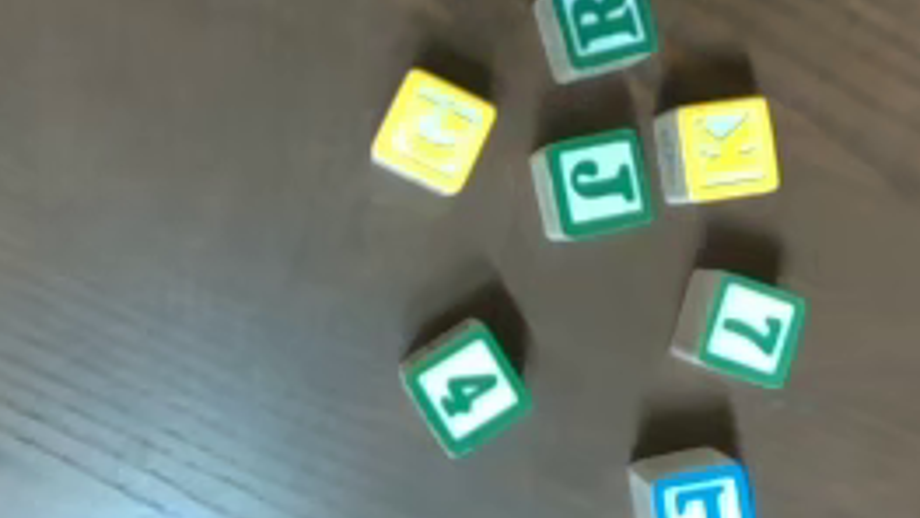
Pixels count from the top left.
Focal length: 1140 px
[request] I'm curious how wide the yellow cube at (439, 120) is. Use mm. Digits only.
[reply] 30
